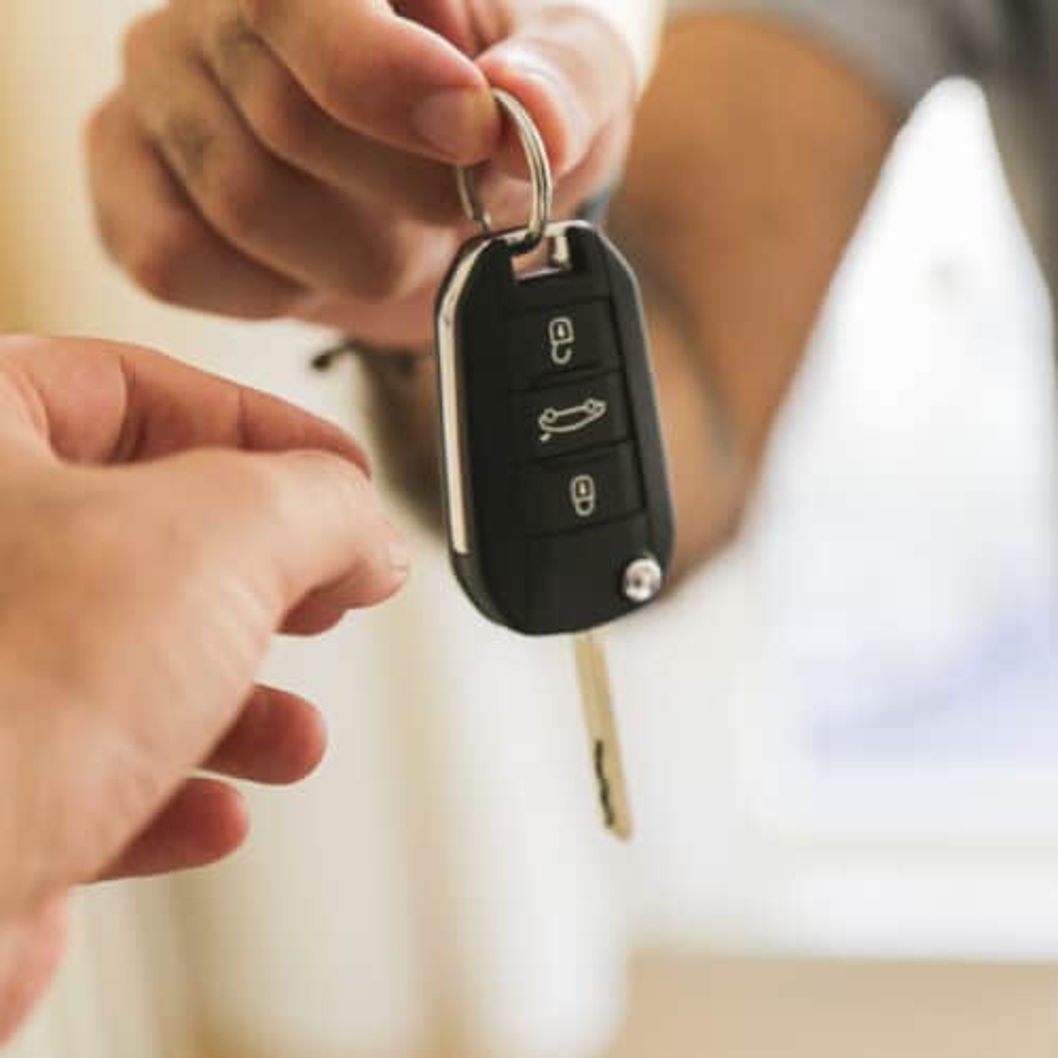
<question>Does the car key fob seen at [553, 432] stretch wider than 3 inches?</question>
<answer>No</answer>
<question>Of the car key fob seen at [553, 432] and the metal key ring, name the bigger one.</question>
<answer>The car key fob</answer>
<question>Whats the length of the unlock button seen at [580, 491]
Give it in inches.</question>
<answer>0.8 inches</answer>
